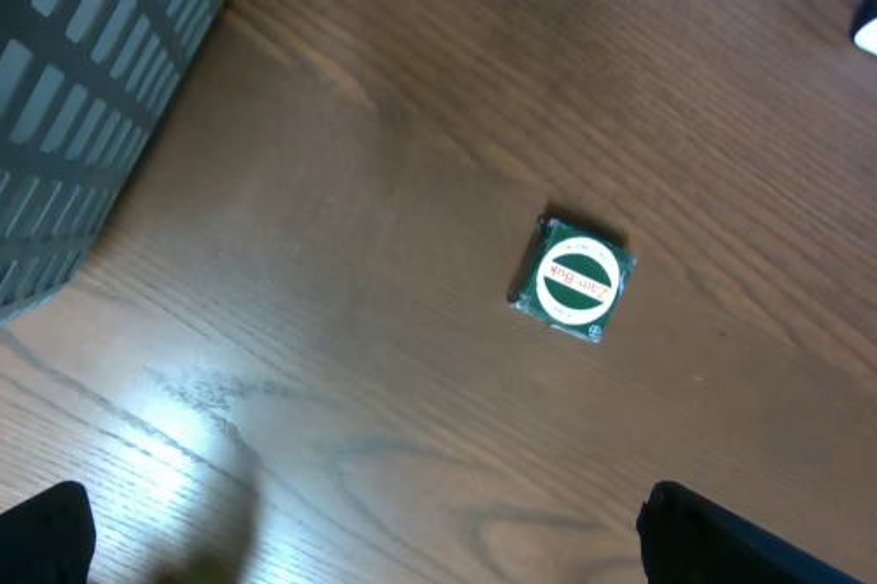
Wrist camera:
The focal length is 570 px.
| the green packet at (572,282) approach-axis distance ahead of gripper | 26.4 centimetres |
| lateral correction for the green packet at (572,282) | right |
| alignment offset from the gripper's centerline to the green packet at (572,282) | right: 13.4 centimetres and down: 6.8 centimetres |
